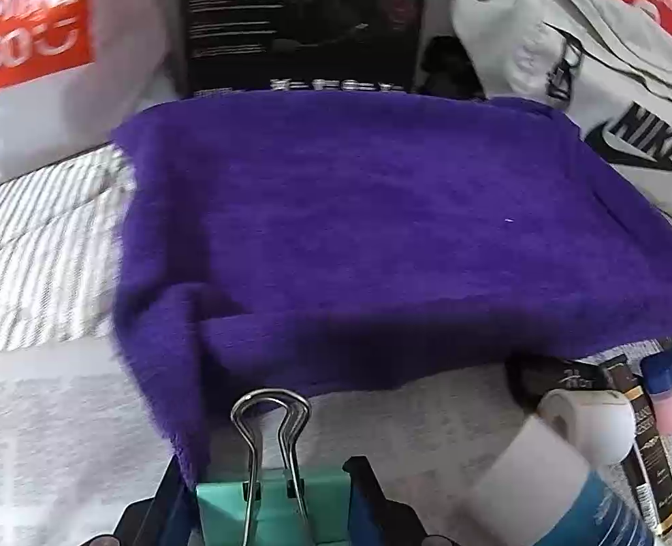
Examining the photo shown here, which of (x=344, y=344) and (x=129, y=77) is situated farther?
(x=129, y=77)

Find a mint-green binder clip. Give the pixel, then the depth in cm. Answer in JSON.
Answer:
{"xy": [268, 517], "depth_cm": 9.3}

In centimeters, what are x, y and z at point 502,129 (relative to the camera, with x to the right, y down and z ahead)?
(14.0, -12.3, 31.6)

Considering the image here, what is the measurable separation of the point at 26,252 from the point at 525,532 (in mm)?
258

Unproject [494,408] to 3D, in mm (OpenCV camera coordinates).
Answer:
(63, 49, 147)

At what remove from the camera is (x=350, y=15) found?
12.36 inches

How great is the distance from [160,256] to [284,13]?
0.269 meters

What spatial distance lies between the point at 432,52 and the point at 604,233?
29.5 centimetres

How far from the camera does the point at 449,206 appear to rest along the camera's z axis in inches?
9.42

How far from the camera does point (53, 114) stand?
226 millimetres

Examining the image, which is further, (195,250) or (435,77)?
(435,77)

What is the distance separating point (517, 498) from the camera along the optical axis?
93 mm

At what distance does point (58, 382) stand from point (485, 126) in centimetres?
33.4

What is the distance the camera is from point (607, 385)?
0.456ft

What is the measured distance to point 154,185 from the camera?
0.173m

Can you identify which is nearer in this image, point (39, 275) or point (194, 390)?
point (194, 390)

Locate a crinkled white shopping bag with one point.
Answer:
(17, 37)

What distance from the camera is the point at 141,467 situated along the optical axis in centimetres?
11.1

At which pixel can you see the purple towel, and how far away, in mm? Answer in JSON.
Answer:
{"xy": [344, 227], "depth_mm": 209}

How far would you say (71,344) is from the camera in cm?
14.1
